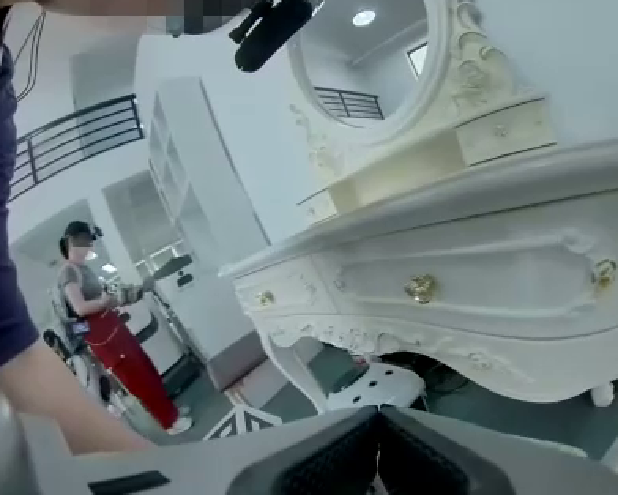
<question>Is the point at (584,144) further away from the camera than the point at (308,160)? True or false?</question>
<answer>false</answer>
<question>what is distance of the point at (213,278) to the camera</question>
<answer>1269 millimeters</answer>
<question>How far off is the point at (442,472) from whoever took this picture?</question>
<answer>47 millimeters</answer>
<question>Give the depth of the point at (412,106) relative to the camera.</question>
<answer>497 millimeters</answer>
